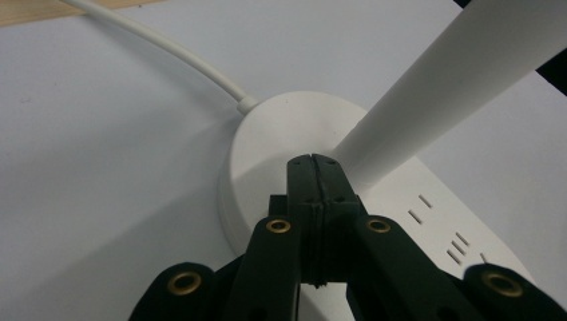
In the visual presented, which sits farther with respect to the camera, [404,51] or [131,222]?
[404,51]

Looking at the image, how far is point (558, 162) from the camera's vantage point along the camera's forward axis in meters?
0.297

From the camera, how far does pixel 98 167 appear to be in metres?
0.124

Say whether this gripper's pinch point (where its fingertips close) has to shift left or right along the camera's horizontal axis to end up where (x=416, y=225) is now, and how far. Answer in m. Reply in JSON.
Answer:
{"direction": "right", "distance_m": 0.047}

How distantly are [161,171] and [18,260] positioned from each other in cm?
5.7

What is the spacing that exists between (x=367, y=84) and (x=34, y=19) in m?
0.217

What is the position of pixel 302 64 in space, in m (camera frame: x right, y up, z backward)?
(0.014, 0.072, -0.219)

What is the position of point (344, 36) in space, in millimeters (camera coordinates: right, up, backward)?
(55, 113, -264)

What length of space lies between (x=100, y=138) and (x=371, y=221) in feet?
0.404

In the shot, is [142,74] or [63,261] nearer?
[63,261]

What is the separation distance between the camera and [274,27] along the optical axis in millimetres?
230

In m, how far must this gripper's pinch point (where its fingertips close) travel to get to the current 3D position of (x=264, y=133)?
0.026

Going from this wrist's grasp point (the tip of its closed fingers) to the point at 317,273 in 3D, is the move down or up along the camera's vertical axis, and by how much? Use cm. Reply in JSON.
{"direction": "down", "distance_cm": 2.3}

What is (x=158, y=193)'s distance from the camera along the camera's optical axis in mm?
128

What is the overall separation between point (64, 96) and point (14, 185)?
0.047 metres

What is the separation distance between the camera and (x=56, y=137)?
12.4 centimetres

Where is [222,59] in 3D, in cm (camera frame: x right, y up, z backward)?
(-4.0, 6.6, -18.9)

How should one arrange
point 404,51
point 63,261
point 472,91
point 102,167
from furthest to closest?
1. point 404,51
2. point 102,167
3. point 63,261
4. point 472,91

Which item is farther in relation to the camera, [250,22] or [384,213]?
[250,22]

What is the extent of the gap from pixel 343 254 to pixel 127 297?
0.082m

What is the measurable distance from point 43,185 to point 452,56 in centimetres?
14.7

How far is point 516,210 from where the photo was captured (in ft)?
0.743

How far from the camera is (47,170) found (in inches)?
4.58

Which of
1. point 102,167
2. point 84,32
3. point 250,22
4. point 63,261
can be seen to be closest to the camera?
point 63,261

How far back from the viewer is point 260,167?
0.334ft

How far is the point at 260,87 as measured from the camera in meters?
0.188

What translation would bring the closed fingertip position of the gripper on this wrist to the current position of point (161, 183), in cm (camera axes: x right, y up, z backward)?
(-6.5, -0.3, -1.7)
